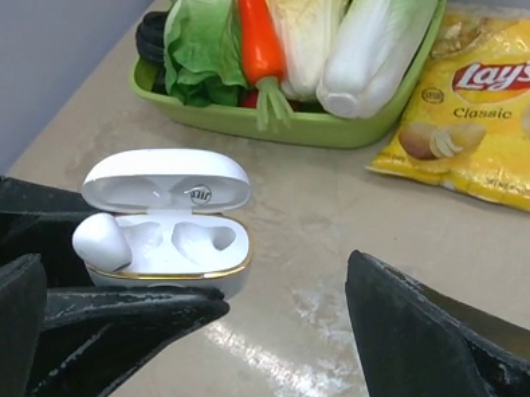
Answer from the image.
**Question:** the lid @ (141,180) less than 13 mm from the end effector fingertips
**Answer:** Nope.

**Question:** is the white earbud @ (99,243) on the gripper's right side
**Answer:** Nope.

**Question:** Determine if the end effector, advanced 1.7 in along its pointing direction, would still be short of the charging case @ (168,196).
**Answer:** Nope.

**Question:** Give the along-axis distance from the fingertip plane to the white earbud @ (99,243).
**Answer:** 7 mm.

